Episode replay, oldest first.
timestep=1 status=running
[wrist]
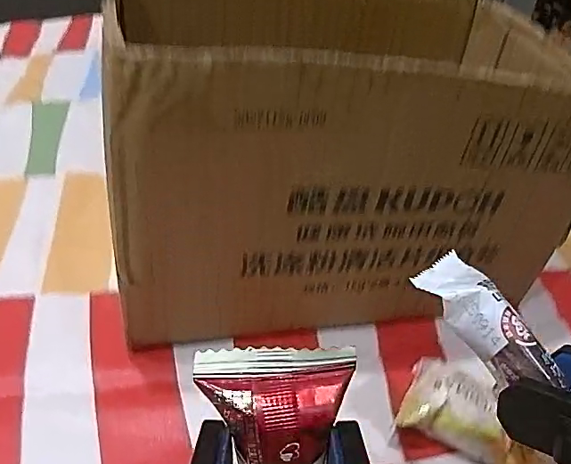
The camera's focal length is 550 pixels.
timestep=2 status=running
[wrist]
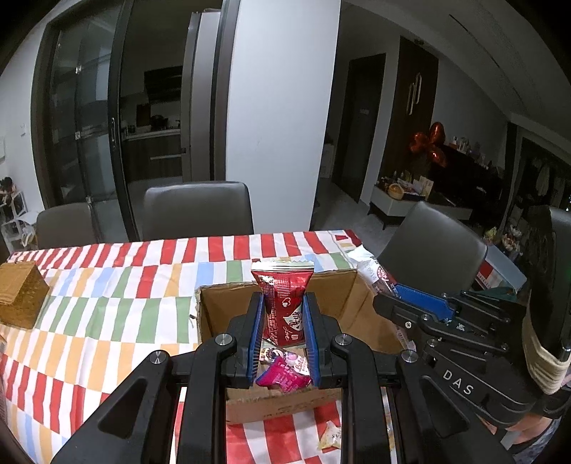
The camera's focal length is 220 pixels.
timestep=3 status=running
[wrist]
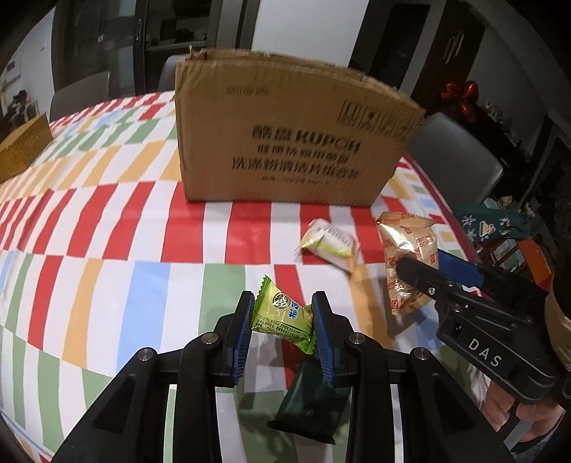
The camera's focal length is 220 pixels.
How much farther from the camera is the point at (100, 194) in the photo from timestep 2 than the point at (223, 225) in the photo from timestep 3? 96.6 cm
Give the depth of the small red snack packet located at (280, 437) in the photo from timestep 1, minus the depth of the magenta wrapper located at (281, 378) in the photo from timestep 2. -17.2 cm
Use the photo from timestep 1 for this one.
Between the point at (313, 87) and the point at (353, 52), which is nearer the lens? the point at (313, 87)
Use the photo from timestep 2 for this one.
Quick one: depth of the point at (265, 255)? 55.8 cm
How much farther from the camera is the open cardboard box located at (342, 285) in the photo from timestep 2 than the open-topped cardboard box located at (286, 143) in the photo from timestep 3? 13.9 cm
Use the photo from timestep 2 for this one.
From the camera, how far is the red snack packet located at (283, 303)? 11.8 cm
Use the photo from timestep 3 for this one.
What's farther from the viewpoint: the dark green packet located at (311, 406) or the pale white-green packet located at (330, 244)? the pale white-green packet
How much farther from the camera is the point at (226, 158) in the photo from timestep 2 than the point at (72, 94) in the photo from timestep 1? 74.9 cm
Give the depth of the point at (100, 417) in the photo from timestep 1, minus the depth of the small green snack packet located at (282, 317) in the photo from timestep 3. 11.7 cm
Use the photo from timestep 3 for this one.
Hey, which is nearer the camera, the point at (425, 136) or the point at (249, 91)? the point at (249, 91)
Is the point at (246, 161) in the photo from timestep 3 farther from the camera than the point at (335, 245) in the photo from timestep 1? nope
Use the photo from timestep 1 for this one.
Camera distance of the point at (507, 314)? 14.6 cm
